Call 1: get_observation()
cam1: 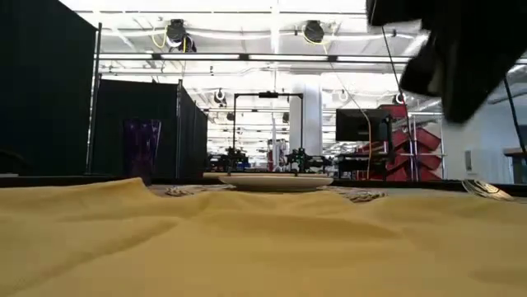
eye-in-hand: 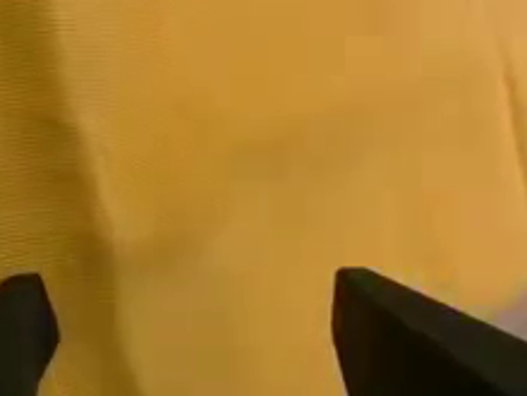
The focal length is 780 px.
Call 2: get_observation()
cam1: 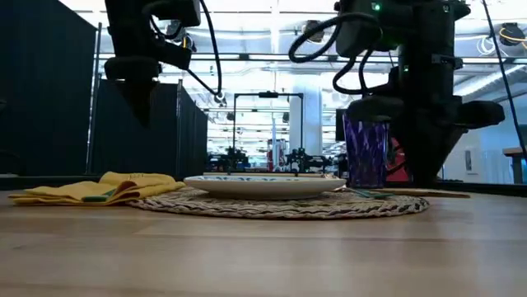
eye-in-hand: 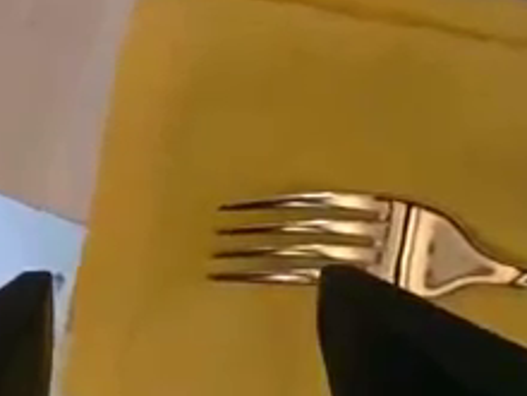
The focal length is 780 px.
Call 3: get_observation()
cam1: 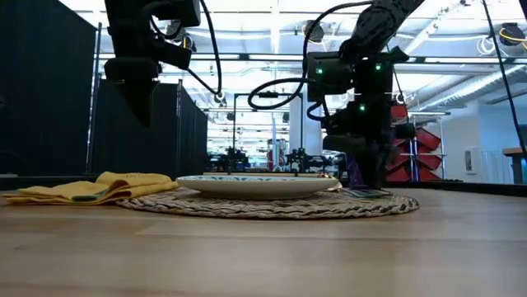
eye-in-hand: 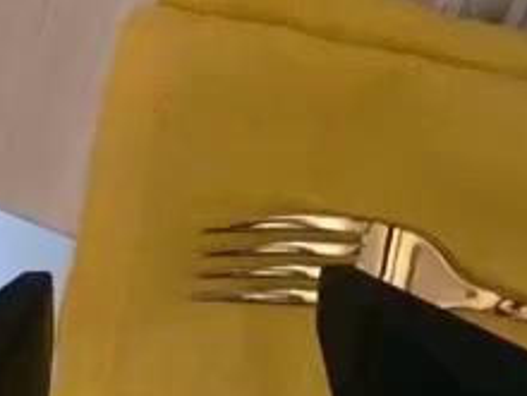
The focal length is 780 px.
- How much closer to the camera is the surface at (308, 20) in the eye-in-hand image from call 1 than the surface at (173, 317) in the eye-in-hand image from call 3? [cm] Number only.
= 4.0
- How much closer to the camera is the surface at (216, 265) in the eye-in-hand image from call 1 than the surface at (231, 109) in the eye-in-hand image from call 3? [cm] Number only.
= 5.3
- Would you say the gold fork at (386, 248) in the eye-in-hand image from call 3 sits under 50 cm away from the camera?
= yes
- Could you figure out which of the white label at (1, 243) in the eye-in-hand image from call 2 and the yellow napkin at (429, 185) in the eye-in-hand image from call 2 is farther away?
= white label
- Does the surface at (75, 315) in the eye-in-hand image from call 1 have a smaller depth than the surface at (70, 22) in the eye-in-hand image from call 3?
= yes
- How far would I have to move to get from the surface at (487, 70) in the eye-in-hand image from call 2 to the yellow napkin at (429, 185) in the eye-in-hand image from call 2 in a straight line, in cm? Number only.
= 3.0
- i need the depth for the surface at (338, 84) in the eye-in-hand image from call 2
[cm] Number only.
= 18.9
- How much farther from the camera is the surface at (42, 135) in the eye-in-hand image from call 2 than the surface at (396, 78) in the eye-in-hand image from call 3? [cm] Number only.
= 3.3
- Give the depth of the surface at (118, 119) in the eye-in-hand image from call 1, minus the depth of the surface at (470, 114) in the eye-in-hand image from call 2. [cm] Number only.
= -6.3
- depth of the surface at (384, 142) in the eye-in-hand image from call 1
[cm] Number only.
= 17.8
